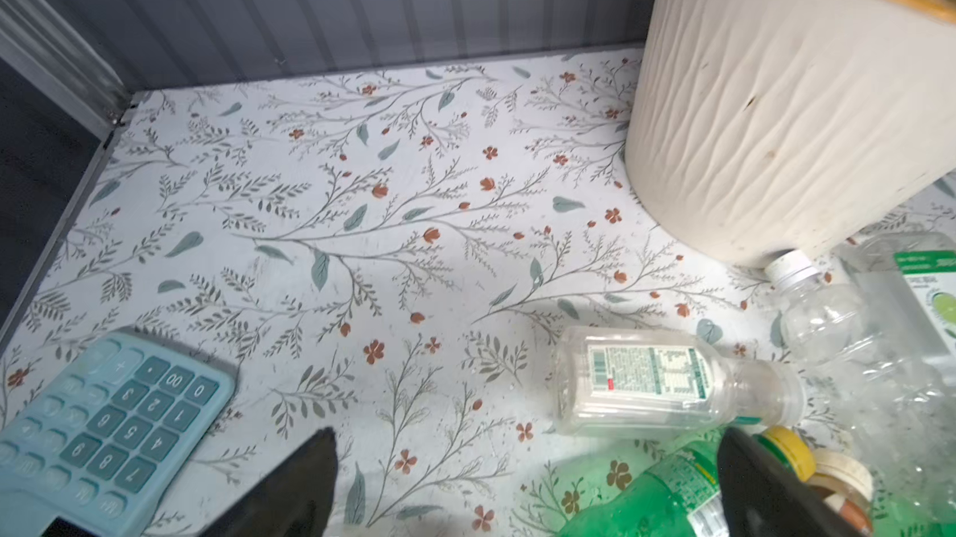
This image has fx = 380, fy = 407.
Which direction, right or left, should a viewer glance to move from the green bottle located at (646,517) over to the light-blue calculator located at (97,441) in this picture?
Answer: Left.
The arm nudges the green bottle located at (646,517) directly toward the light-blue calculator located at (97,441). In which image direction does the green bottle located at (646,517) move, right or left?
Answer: Left.
